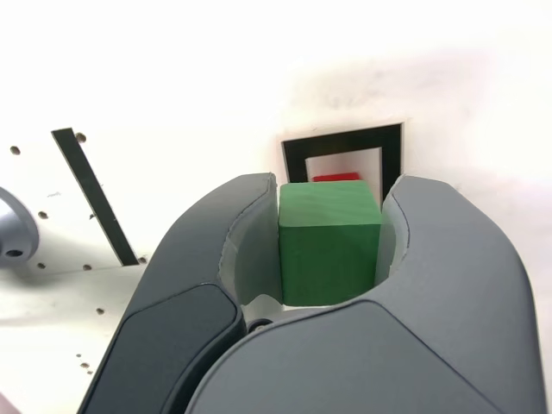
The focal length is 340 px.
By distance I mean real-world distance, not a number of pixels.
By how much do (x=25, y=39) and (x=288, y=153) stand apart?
8.45 inches

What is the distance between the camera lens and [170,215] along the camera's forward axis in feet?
1.050

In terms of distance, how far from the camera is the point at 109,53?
0.819ft

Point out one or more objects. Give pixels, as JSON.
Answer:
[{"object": "green cube", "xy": [329, 260]}]

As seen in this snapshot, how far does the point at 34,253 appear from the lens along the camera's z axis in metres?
0.348

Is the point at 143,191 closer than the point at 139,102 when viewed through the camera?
No

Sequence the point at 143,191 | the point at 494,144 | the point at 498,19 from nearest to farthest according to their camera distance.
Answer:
the point at 498,19 < the point at 494,144 < the point at 143,191

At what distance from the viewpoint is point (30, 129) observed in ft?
0.927

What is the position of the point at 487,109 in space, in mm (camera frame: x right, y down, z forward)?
(166, -76, 258)

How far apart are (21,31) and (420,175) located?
0.330 metres

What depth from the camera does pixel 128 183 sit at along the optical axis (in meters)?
0.305

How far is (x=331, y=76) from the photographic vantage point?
0.251m

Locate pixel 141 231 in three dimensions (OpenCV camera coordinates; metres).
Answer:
(-0.130, 0.024, 0.332)

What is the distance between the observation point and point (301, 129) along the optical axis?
273 millimetres

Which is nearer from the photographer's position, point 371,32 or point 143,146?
point 371,32

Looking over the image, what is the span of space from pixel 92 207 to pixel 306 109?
0.721 ft

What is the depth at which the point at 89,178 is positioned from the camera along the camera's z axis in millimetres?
304

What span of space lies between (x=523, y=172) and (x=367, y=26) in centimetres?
18.4
